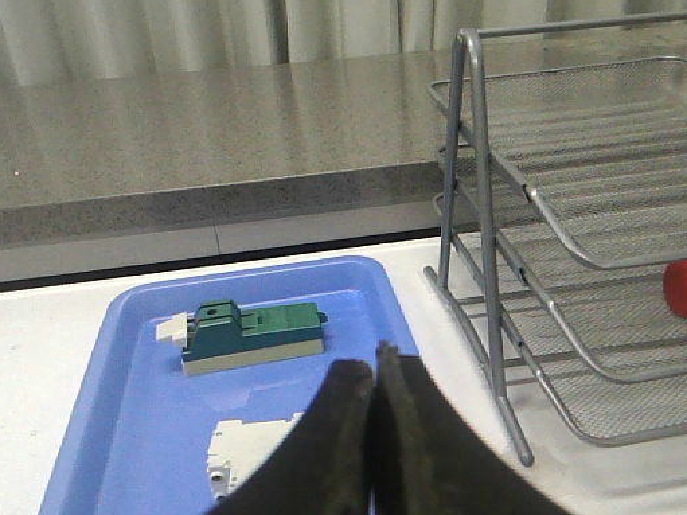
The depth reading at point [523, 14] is 140.2 centimeters.
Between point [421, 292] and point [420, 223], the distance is 13.0 centimeters.
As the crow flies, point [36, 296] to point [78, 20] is 78.9 centimeters.
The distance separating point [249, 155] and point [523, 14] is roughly 87.8 centimeters.
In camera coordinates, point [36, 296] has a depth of 72.3 centimeters.
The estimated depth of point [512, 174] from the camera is 40.4 centimeters.
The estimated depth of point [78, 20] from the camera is 130.5 centimeters.
